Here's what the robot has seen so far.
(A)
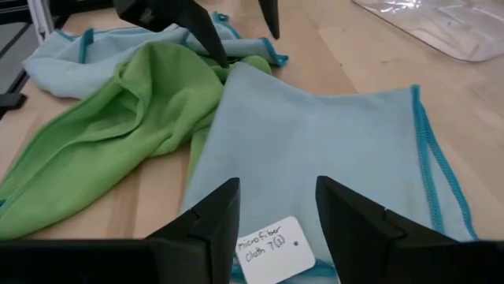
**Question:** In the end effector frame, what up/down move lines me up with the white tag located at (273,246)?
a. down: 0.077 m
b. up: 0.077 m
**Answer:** a. down: 0.077 m

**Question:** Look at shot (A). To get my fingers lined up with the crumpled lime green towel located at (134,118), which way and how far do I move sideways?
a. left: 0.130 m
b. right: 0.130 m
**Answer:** a. left: 0.130 m

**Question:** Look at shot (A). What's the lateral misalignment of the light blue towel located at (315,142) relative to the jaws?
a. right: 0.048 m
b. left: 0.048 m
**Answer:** a. right: 0.048 m

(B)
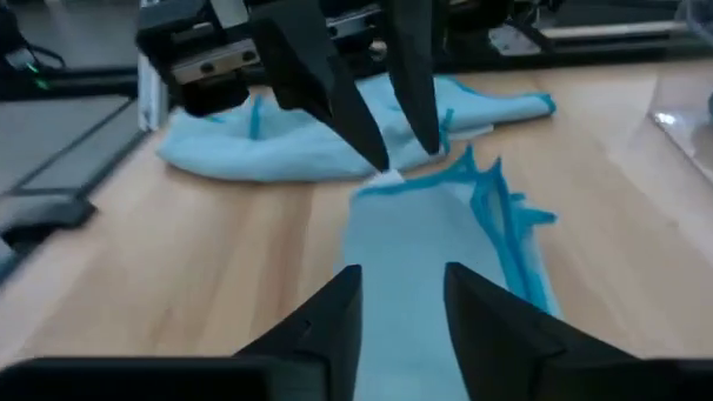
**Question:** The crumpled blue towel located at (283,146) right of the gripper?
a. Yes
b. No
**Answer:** b. No

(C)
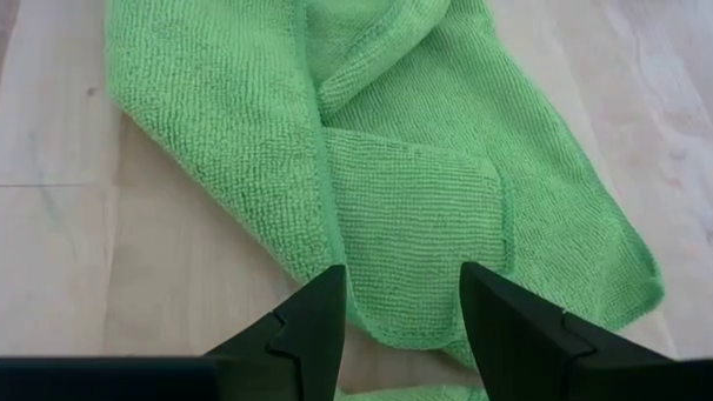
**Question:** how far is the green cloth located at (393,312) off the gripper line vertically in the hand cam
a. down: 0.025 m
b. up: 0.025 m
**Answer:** a. down: 0.025 m

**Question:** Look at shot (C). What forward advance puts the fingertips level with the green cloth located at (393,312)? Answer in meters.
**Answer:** 0.019 m.

